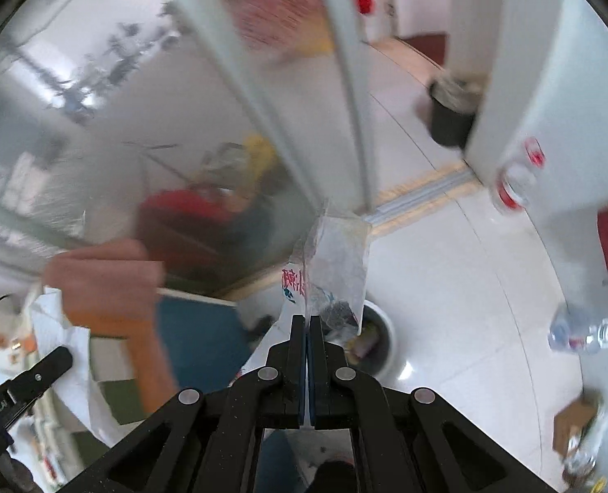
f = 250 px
Query: Find the round white floor bin. Give the pixel, then the depth in centimeters. Not visible? Then just say "absent".
Result: column 384, row 340, 61.8 cm
